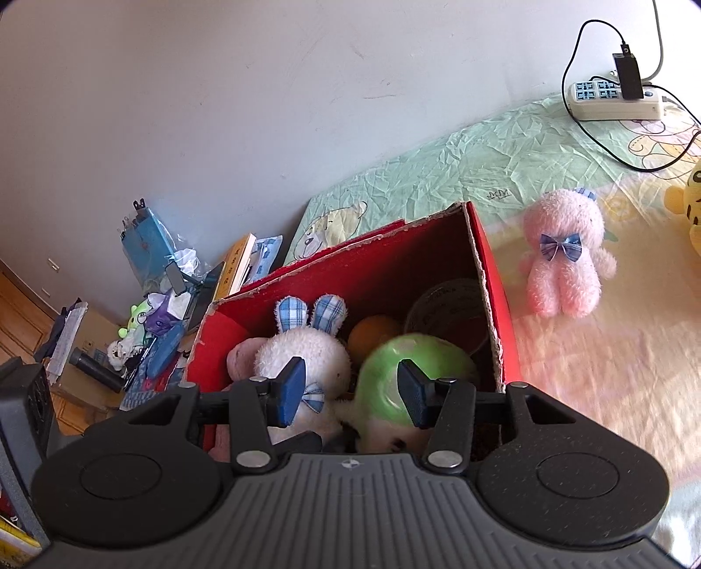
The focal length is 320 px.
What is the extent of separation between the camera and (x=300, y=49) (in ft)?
1.551

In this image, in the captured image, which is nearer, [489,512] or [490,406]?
[489,512]

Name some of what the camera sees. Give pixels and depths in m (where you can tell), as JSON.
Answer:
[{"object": "orange ball", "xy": [375, 333], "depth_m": 0.290}, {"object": "red cardboard box", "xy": [495, 307], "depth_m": 0.157}, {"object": "green plush", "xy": [445, 359], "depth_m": 0.172}, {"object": "power strip", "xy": [614, 101]}, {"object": "white bunny", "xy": [307, 350]}, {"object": "pink bunny", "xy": [563, 258], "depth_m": 0.235}]

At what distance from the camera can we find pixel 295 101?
55.7 cm

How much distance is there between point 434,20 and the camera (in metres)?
0.403

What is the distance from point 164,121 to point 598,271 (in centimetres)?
83.5

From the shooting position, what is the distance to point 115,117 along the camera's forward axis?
0.580m

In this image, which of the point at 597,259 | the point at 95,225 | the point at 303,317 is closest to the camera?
the point at 597,259

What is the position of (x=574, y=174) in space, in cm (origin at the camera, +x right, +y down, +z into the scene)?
(28.3, -14.0, 32.8)

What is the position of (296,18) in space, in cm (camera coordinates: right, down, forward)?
(-9.6, -46.4, 42.5)

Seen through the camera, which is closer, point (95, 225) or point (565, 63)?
point (565, 63)

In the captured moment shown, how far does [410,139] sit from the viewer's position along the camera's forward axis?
23.27 inches

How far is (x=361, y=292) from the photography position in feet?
0.985

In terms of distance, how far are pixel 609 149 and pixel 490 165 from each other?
0.190 metres

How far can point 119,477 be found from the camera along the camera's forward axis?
41 mm

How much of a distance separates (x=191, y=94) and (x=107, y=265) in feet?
2.942

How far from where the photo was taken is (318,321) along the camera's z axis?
0.990ft

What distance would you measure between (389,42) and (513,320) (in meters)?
0.489
